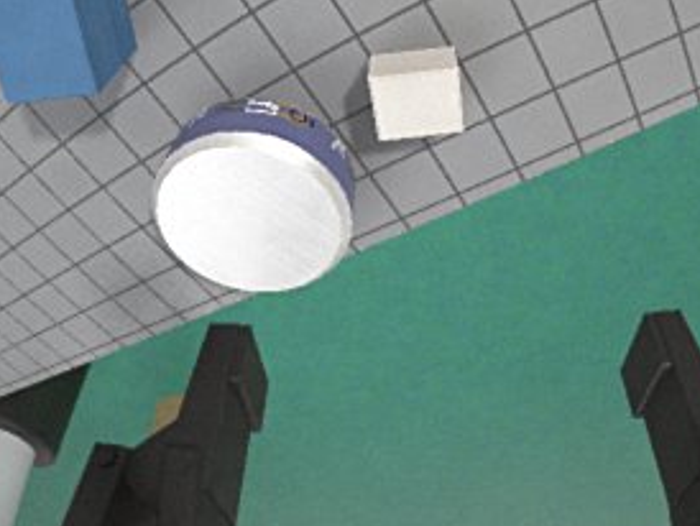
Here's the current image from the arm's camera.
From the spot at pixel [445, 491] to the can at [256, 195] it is 214.6 centimeters.
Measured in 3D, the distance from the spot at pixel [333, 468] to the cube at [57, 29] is 202.4 centimeters.
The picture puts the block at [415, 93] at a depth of 20.9 centimeters.
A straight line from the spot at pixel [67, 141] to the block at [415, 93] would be 16.6 centimeters long.
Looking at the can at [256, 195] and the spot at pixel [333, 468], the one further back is the spot at pixel [333, 468].
